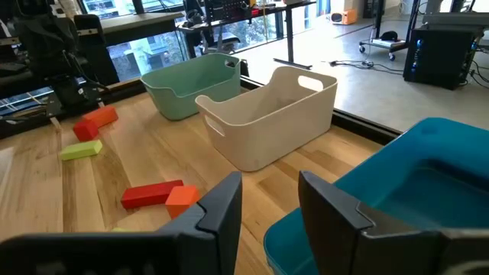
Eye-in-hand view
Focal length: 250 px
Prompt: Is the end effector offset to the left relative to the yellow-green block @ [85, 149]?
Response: nope

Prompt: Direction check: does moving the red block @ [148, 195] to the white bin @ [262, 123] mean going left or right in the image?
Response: right

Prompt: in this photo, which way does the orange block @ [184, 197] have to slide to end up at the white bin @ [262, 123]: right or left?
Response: right

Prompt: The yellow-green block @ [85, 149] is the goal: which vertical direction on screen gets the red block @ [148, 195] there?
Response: up

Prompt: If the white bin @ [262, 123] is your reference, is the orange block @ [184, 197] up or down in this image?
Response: down

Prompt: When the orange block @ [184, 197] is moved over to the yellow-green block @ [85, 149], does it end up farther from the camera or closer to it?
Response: farther

